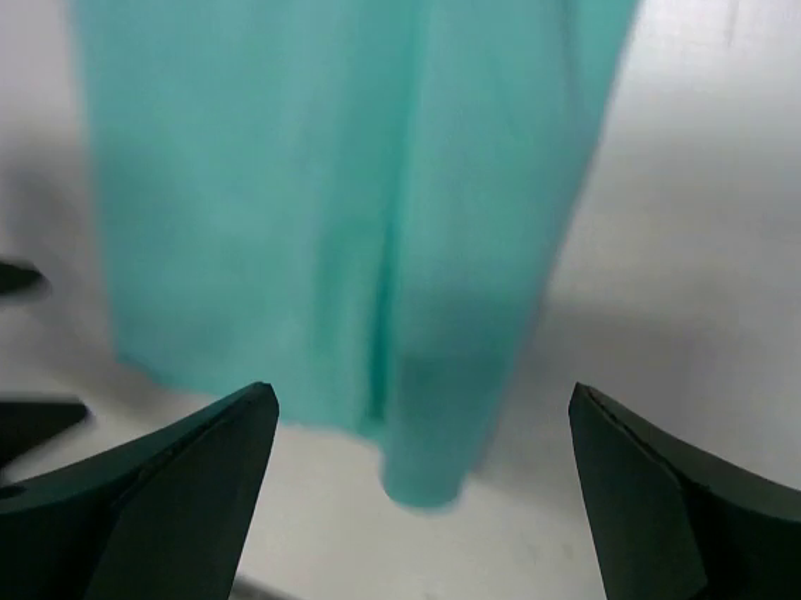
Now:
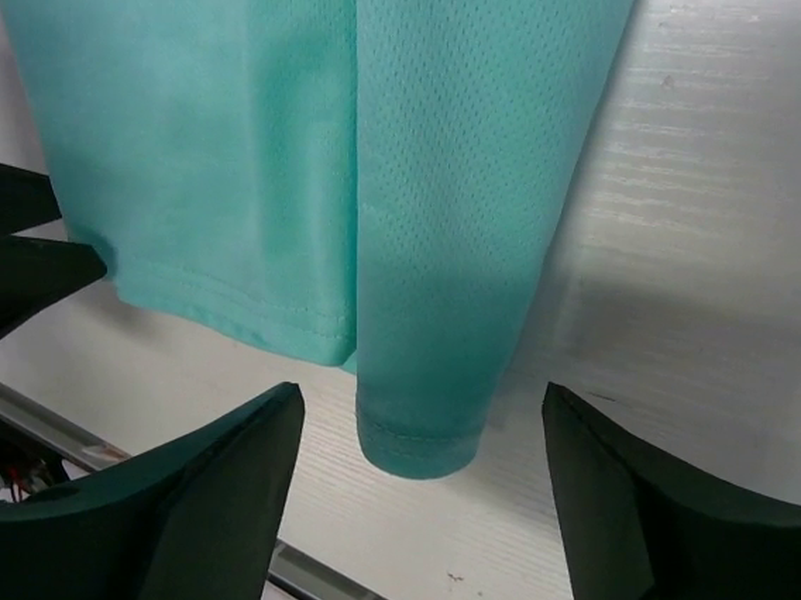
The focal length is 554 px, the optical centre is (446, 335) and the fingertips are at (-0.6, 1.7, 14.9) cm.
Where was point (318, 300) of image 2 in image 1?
[347, 388]
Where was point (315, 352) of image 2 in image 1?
[341, 421]
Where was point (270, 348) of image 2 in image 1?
[304, 420]
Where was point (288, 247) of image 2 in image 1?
[327, 346]
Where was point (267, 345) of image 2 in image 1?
[302, 418]
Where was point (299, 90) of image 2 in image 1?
[346, 251]
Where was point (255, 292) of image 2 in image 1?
[297, 378]
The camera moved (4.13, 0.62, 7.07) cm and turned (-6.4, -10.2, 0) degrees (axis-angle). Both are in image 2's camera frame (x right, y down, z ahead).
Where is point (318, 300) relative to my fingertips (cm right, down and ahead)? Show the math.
Match in image 1: (347, 388)
Lens distortion: small
Corrected for the turn = (347, 388) rotated by (6.4, 10.2, 0) degrees = (447, 325)
Parallax in x = 447 − 318 = 129 px
Pixels from centre = 447 − 446 = 1 px
Depth = (focal length × move right − pixels from centre × move ahead) ÷ parallax = (554 × 4.13 − 1 × 7.07) ÷ 129 = (2288.02 − 7.07) ÷ 129 = 2280.95 ÷ 129 = 17.7 cm
Right of the camera = (x − centre x) × depth ÷ focal length = (318 − 446) × 17.7 ÷ 554 = -4.1 cm
Down from the camera = (y − centre y) × depth ÷ focal length = (300 − 335) × 17.7 ÷ 554 = -1.1 cm
From the fingertips = (right, down, depth) − fingertips = (-4.1, -1.1, 17.7) − (-0.6, 1.7, 14.9) = (-3.5, -2.8, 2.8) cm
Between the fingers? no
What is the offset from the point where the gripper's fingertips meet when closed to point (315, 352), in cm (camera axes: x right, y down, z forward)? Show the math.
Match in image 1: (341, 421)
Lens distortion: small
Corrected for the turn = (341, 421) rotated by (6.4, 10.2, 0) degrees = (442, 357)
Parallax in x = 442 − 315 = 127 px
Pixels from centre = 442 − 446 = -4 px
Depth = (focal length × move right − pixels from centre × move ahead) ÷ parallax = (554 × 4.13 − (-4) × 7.07) ÷ 127 = (2288.02 − (-28.28)) ÷ 127 = 2316.3 ÷ 127 = 18.2 cm
Right of the camera = (x − centre x) × depth ÷ focal length = (315 − 446) × 18.2 ÷ 554 = -4.3 cm
Down from the camera = (y − centre y) × depth ÷ focal length = (352 − 335) × 18.2 ÷ 554 = 0.6 cm
From the fingertips = (right, down, depth) − fingertips = (-4.3, 0.6, 18.2) − (-0.6, 1.7, 14.9) = (-3.7, -1.1, 3.3) cm
Between the fingers? no
